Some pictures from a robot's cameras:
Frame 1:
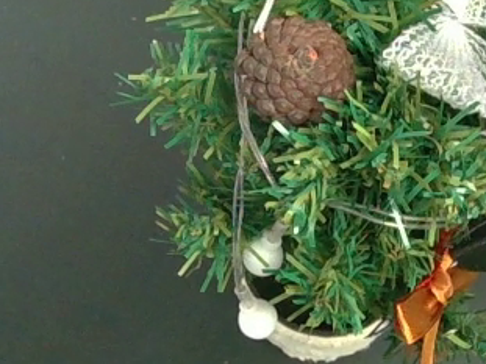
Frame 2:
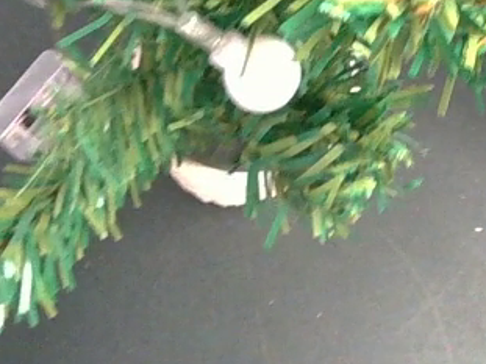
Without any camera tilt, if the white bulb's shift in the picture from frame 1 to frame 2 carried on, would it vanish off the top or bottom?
Top.
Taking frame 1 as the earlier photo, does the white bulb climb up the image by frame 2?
Yes.
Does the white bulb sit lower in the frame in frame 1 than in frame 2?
Yes.
